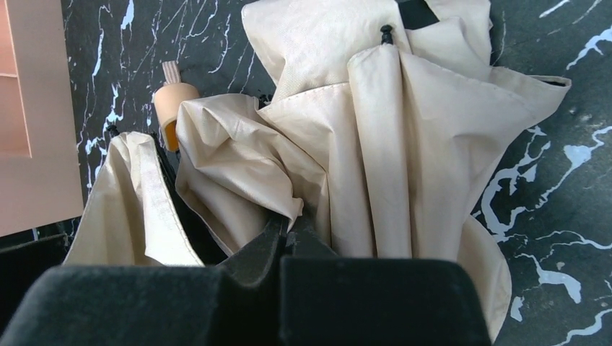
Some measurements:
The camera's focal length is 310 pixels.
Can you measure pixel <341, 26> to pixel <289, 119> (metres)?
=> approx. 0.038 metres
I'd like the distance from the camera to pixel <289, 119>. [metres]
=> approx. 0.120 metres
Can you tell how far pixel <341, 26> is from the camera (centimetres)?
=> approx. 10.9 centimetres
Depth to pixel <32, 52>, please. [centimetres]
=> approx. 30.2 centimetres
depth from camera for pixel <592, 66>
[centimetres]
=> approx. 10.4 centimetres
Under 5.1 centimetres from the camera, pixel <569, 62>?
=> no
